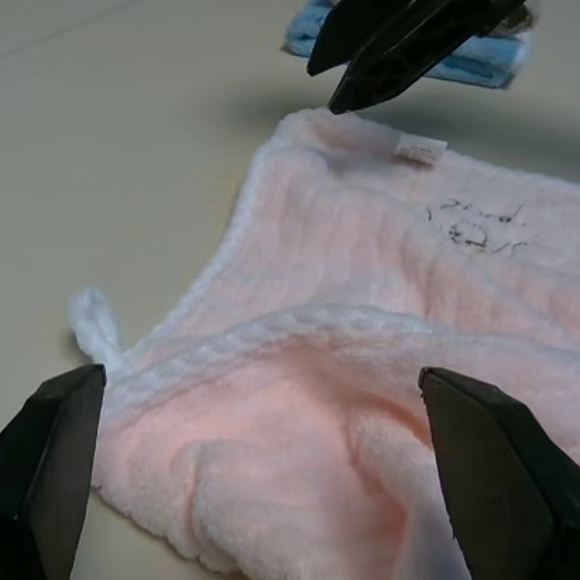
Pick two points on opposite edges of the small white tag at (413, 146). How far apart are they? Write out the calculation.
Physical span ~ 2.4 cm
Edge pixels: (398, 143), (442, 154)
Apparent span = sqrt((442 - 398)**2 + (154 - 143)**2) = 45 px
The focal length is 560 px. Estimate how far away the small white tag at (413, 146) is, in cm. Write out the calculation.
Distance = focal length * physical span / apparent span = 560 * 2.4 / 45 = 29.9 cm
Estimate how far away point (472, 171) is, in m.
0.313
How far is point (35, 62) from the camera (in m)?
0.433
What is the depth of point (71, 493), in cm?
9.9
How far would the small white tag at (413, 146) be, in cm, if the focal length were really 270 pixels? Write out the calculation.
Distance = focal length * physical span / apparent span = 270 * 2.4 / 45 = 14.4 cm
